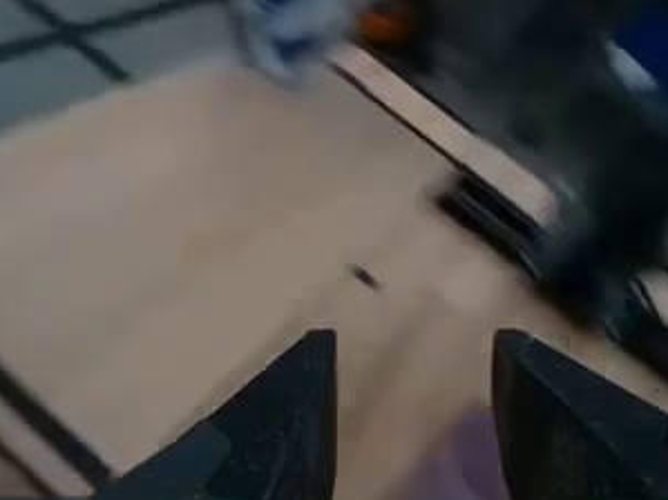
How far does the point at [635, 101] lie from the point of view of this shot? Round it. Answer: 260 cm
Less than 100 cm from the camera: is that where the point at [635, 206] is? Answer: yes
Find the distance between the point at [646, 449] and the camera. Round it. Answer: 7 cm
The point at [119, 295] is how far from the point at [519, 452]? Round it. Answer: 32 cm
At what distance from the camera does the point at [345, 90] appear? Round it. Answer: 60 cm
